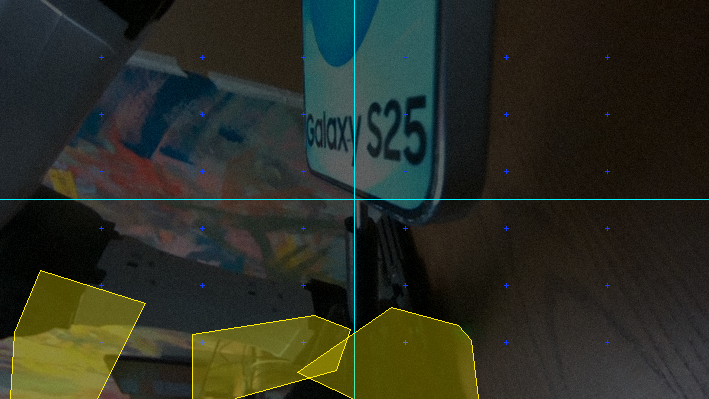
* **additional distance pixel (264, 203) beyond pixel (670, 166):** 835 millimeters
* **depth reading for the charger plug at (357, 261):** 84 millimeters
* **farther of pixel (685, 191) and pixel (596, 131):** pixel (596, 131)
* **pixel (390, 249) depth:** 523 millimeters
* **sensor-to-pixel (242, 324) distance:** 327 millimeters
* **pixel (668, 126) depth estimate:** 233 millimeters
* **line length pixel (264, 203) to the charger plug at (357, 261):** 1013 millimeters
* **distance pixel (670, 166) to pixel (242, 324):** 347 millimeters
